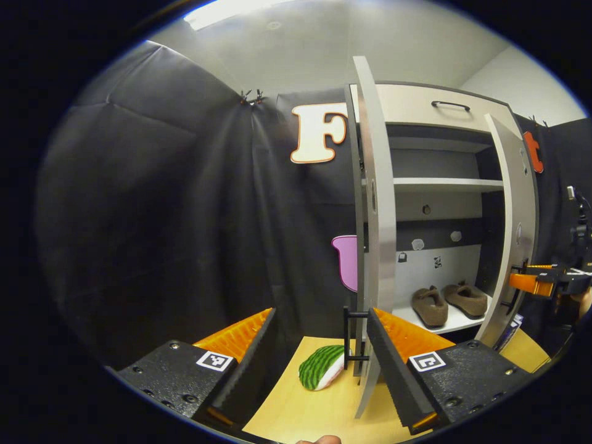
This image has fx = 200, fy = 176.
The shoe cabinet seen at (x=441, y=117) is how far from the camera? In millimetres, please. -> 304
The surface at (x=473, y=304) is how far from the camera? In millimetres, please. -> 344
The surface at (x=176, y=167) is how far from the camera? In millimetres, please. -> 429
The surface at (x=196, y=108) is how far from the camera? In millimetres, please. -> 456
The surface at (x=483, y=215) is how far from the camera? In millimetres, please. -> 486
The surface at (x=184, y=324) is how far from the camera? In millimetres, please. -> 384
